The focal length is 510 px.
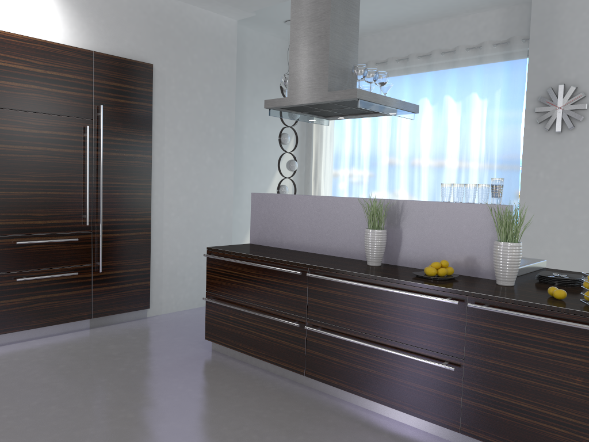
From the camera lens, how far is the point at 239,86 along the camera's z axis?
273 inches

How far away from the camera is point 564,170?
5.38 metres

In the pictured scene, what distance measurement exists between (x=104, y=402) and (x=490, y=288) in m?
2.39

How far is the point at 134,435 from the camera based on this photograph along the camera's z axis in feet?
9.02

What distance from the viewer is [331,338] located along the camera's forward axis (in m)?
3.29

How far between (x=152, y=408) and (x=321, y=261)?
1.42 m

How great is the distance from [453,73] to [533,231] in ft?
7.01

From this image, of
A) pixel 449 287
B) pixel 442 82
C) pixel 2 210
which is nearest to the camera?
pixel 449 287

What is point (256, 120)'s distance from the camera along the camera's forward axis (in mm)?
7221

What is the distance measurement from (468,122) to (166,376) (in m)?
4.56

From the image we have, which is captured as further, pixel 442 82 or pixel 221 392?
pixel 442 82

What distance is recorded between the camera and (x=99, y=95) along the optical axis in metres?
4.56

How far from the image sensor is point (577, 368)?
2315mm

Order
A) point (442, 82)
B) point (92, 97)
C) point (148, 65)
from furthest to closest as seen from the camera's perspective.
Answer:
1. point (442, 82)
2. point (148, 65)
3. point (92, 97)

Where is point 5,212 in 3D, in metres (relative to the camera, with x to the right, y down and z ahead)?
(-2.30, -0.07, 4.06)

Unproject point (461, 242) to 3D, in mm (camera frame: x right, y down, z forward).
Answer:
(1036, 134, 3164)

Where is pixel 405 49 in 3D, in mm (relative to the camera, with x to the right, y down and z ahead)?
(1472, -2274, 6780)

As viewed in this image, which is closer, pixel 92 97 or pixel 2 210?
pixel 2 210

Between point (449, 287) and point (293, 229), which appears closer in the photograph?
point (449, 287)

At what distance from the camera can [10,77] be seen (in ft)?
13.2

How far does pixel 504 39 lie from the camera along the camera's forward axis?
19.4 ft

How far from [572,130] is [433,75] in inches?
70.8

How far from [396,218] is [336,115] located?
1.68 m
